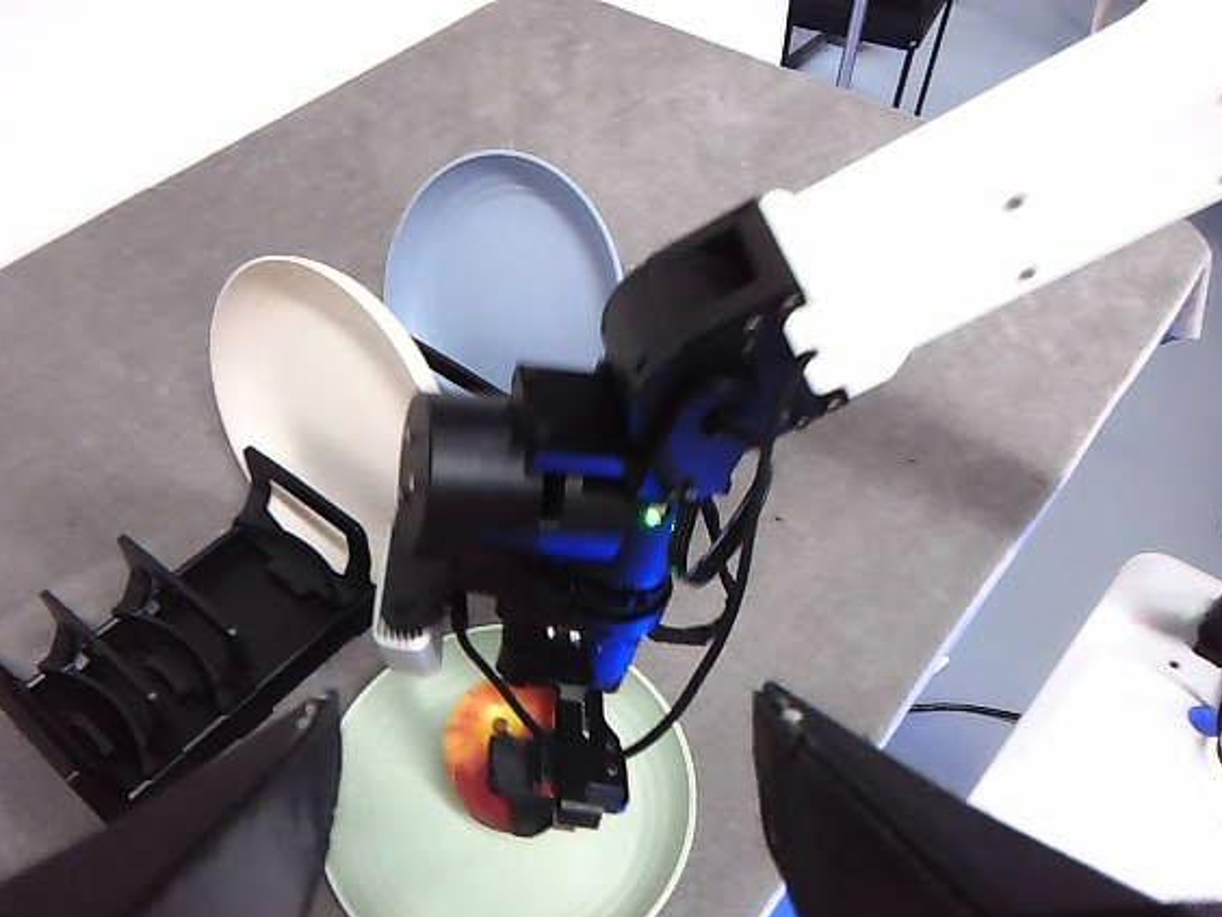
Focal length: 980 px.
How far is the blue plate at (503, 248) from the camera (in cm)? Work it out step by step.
Physical size: about 15.1 cm
Opposite edges: (459, 367), (558, 170)
Size in the image = sqrt((558 - 459)^2 + (367 - 170)^2) = 220 px
Depth = focal length * physical size / size in the image = 980 * 15.1 / 220 = 67.3 cm
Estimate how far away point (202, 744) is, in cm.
55.3
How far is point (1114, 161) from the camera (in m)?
0.291
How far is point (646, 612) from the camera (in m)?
0.401
